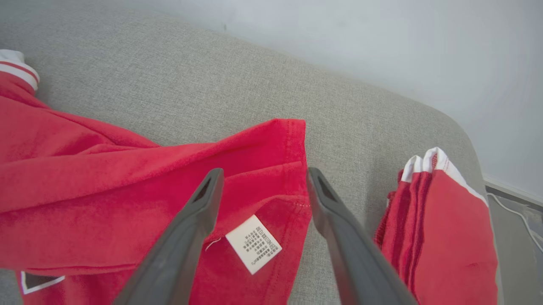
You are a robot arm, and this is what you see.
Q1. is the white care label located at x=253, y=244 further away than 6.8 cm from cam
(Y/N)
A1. Y.

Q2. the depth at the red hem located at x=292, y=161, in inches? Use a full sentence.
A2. From where the picture was taken, the red hem located at x=292, y=161 is about 7.4 in away.

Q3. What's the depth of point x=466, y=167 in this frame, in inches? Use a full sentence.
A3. Point x=466, y=167 has a depth from the camera of 10.8 in.

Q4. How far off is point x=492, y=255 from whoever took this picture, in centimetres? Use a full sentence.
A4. The camera is separated from point x=492, y=255 by 18.9 cm.

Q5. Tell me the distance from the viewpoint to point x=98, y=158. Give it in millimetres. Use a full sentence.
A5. The camera sees point x=98, y=158 at a depth of 133 mm.

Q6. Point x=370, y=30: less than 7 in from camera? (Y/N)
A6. N.

